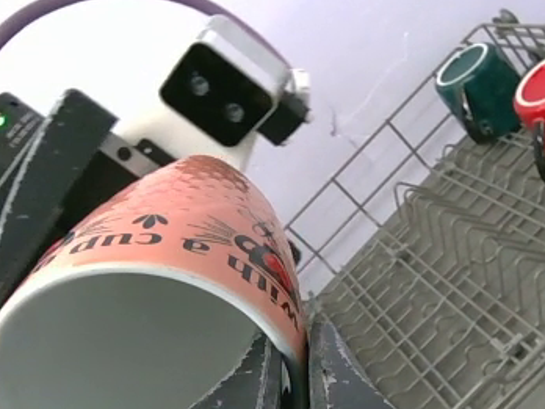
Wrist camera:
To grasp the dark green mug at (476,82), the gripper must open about 83 mm.
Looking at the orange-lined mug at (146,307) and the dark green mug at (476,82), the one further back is the dark green mug.
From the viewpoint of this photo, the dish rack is 632 mm away.
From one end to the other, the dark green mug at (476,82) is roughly 116 mm.
